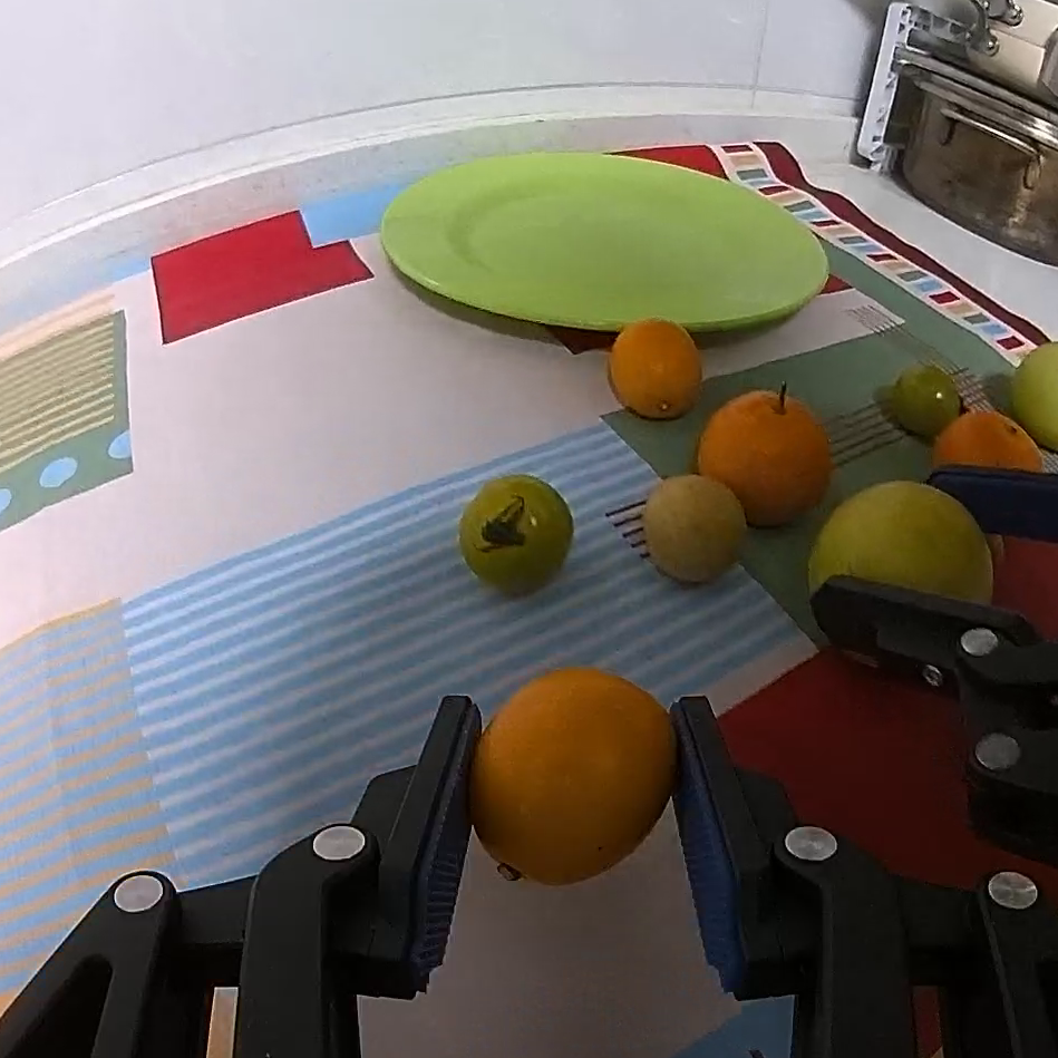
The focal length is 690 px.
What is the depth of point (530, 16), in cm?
32.5
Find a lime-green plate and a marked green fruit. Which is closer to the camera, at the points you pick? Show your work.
Lime-green plate: pixel (565, 239), depth ≈ 32.1 cm
Marked green fruit: pixel (515, 531), depth ≈ 16.6 cm
Comparison: 16.6 < 32.1
Closer: marked green fruit
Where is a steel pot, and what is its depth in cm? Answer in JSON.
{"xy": [986, 163], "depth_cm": 39.6}
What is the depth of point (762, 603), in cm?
18.5
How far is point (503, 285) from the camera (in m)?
0.269
